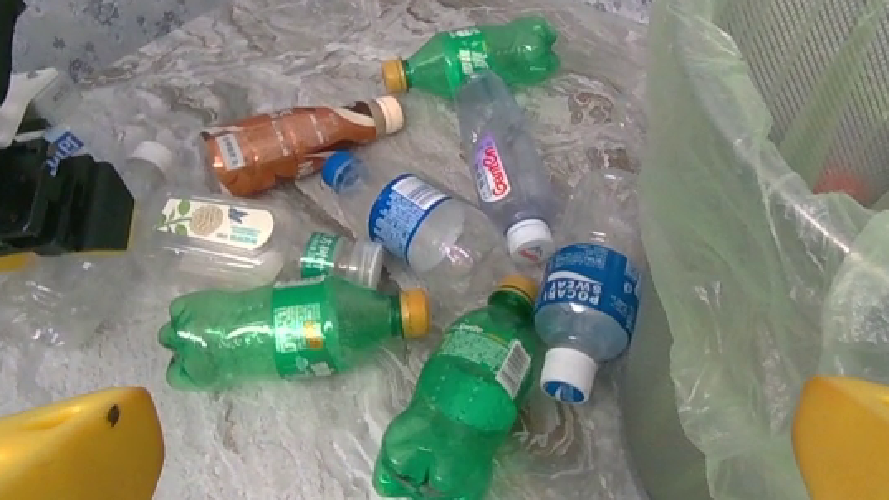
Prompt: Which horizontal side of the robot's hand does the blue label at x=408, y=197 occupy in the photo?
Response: Left.

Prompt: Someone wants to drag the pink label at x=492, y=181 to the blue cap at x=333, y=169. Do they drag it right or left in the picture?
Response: Left.

